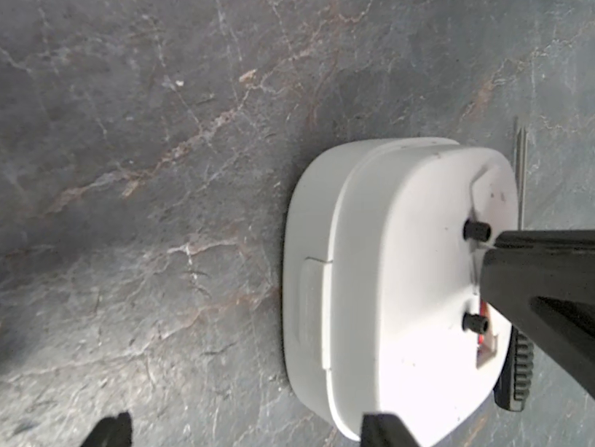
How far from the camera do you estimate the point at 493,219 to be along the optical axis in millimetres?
174

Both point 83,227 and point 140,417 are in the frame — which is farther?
point 140,417

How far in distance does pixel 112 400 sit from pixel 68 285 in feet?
0.105

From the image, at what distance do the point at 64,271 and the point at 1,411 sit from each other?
31 mm

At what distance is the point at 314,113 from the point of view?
6.44 inches

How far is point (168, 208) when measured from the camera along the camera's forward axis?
0.128 m

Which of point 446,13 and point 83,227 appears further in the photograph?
point 446,13

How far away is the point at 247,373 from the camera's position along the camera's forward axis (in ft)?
0.520

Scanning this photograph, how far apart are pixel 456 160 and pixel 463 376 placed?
7.0 centimetres

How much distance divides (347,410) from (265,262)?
0.154 ft

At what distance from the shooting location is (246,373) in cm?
15.8

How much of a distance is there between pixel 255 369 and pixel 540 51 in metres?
0.243

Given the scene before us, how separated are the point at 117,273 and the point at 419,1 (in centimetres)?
15.6

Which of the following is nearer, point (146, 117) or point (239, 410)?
point (146, 117)

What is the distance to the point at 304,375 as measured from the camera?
0.159 metres

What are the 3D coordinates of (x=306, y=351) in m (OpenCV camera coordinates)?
(0.002, 0.036, 0.155)

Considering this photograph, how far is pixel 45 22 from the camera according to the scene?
97mm

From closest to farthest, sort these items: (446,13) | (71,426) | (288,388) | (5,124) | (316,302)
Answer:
(5,124) < (71,426) < (316,302) < (288,388) < (446,13)

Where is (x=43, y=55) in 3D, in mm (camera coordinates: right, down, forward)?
(-56, -34, 98)

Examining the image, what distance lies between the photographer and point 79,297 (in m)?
0.113

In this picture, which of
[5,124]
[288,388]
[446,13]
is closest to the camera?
[5,124]

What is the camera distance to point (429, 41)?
0.682 ft

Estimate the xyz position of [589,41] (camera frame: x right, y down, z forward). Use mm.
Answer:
(197, -118, 351)
